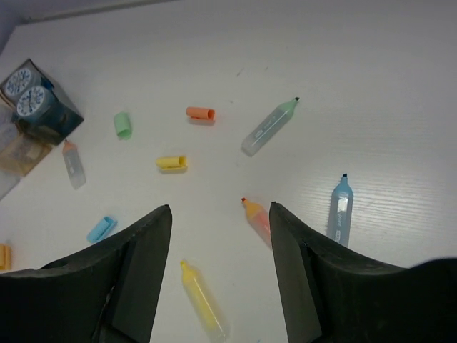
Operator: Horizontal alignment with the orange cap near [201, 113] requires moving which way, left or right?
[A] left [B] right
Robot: [A]
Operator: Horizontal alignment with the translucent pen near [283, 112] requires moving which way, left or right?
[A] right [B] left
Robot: [A]
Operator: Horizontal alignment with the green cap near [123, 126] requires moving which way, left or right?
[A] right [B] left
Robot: [B]
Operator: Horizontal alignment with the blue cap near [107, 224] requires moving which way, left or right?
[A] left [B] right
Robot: [A]
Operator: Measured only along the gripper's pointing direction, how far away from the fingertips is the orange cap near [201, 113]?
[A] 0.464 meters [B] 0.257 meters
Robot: [B]
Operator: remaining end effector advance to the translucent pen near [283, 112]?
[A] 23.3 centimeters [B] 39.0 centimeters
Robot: [A]
